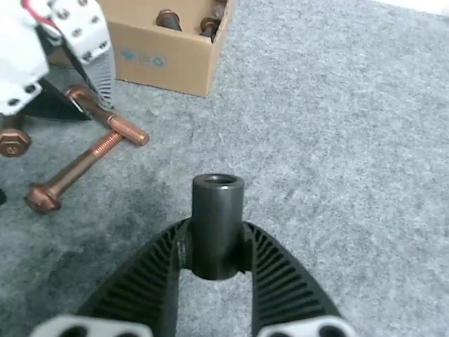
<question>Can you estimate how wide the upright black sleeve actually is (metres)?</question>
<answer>0.018 metres.</answer>
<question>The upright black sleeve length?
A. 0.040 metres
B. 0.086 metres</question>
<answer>A. 0.040 metres</answer>
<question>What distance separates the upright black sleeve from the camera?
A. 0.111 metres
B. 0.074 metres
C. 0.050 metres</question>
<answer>A. 0.111 metres</answer>
